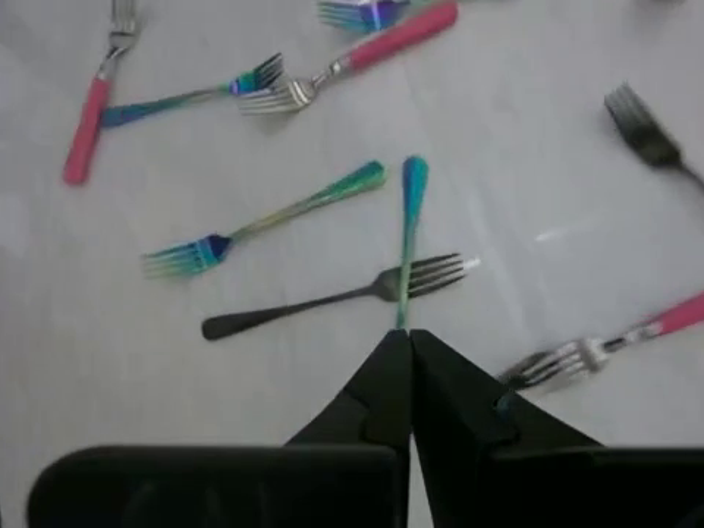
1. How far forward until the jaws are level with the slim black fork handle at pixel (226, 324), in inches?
about 9.4 inches
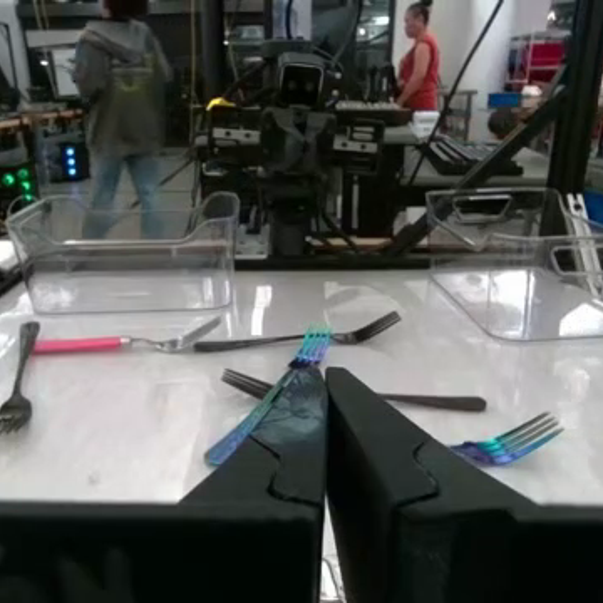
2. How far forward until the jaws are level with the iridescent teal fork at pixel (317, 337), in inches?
about 15.4 inches
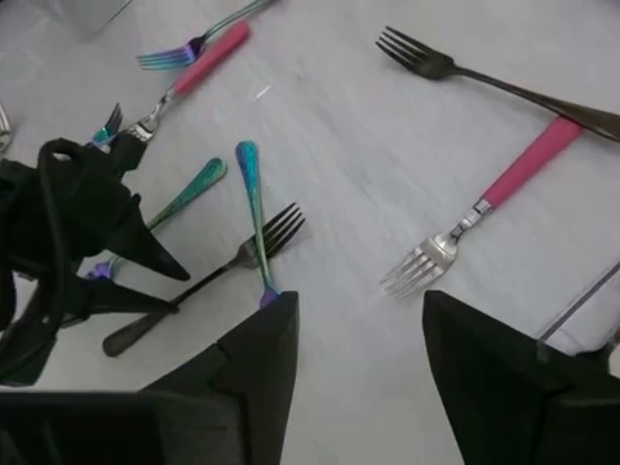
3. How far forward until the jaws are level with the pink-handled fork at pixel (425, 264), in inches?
about 7.1 inches
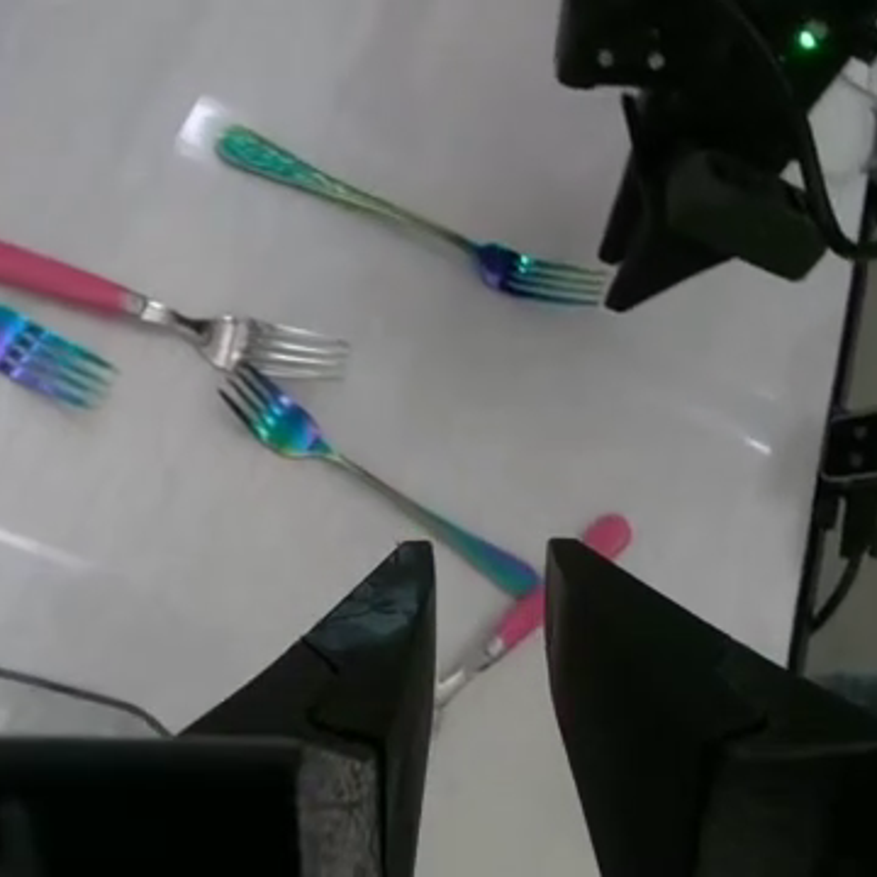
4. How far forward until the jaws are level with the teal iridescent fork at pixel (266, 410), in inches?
about 9.4 inches
